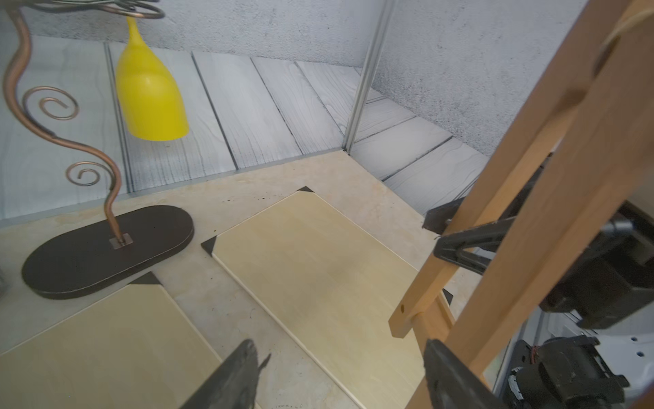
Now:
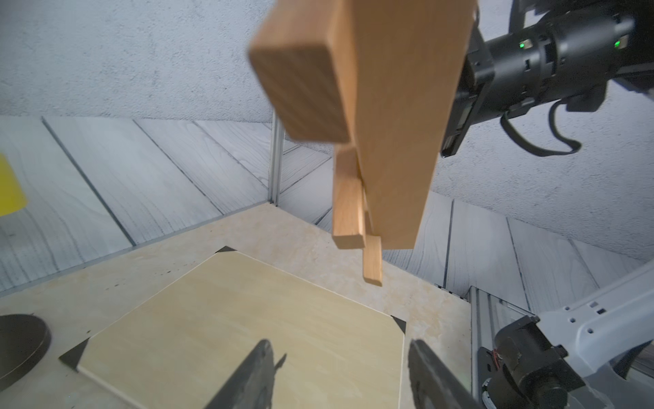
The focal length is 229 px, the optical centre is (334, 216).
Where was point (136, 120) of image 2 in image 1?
[252, 58]
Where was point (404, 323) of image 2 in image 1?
[451, 296]
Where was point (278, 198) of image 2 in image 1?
[351, 147]
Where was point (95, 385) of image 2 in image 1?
[223, 269]
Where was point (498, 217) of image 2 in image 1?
hidden
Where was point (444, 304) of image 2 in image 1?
hidden
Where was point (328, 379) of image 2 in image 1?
[378, 319]
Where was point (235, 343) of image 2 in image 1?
[311, 269]
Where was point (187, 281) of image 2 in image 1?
[277, 210]
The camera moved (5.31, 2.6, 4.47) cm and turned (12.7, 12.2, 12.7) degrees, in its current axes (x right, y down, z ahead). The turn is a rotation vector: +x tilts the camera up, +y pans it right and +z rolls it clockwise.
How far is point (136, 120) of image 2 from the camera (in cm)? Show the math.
Same point in image 1: (252, 58)
Lens distortion: small, but non-square pixels can throw off triangulation
Depth by eye ~ 45.7 cm
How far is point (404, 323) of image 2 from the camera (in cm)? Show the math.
Same point in image 1: (451, 296)
Lens distortion: small, but non-square pixels can throw off triangulation
Depth by eye ~ 47.7 cm
